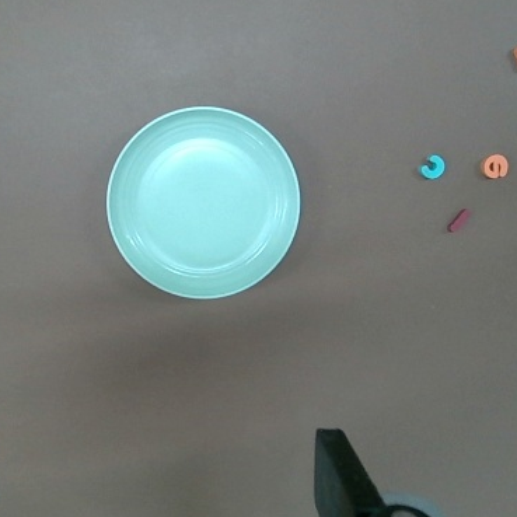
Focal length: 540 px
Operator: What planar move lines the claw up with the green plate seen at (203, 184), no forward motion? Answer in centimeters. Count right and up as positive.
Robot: [+2.3, +8.0]
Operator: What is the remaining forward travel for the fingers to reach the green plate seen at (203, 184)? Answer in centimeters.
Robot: 41.7
